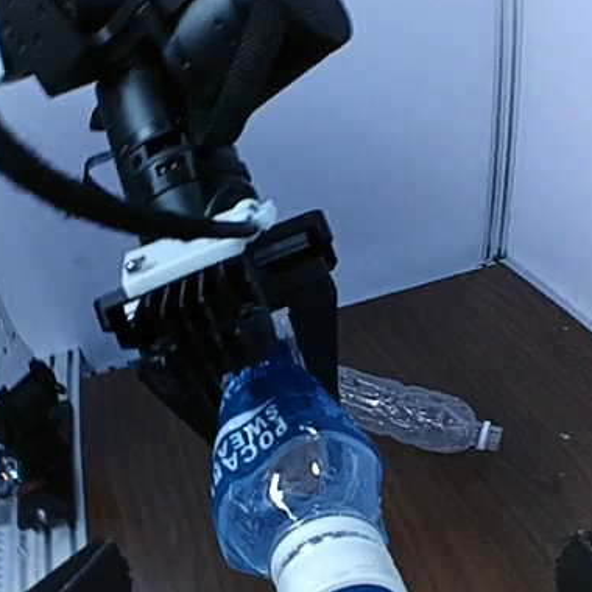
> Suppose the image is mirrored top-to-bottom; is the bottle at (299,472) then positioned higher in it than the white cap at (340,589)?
no
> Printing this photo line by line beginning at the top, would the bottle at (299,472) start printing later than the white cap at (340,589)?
no
